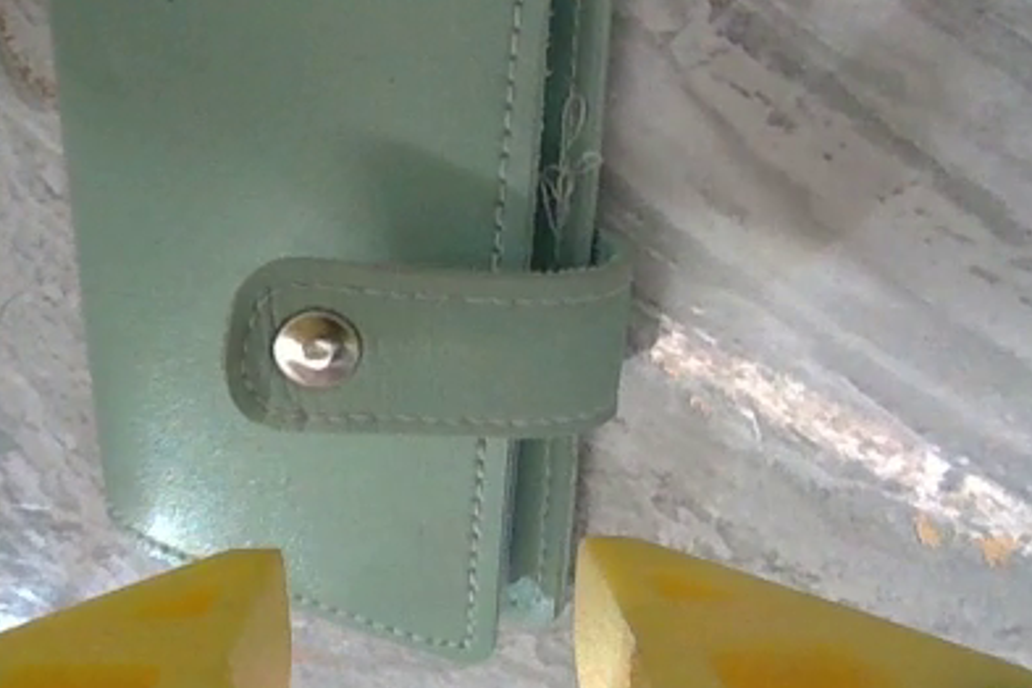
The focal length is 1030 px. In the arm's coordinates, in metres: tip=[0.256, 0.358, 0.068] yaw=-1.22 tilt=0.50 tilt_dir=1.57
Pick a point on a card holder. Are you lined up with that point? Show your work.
Card holder: pixel (316, 334)
Where the gripper would land: (546, 444)
Gap right in the picture: about -0.024 m
Gap up in the picture: about 0.014 m
Picture right, in the arm's axes = (cos(yaw), sin(yaw)) = (cos(-1.22), sin(-1.22)) = (0.344, -0.939)
Picture up, in the arm's axes = (-sin(yaw), cos(yaw)) = (0.939, 0.344)
Move = gap right * picture right + gap up * picture up = -0.024 * (0.344, -0.939) + 0.014 * (0.939, 0.344) = (0.005, 0.027) m
New position = tip + move = (0.256, 0.358) + (0.005, 0.027) = (0.261, 0.385) m
Distance to move = sqrt(0.005^2 + 0.027^2) = 0.027 m
Lined up (within 0.02 m)? 0.027 >= 0.02, so no
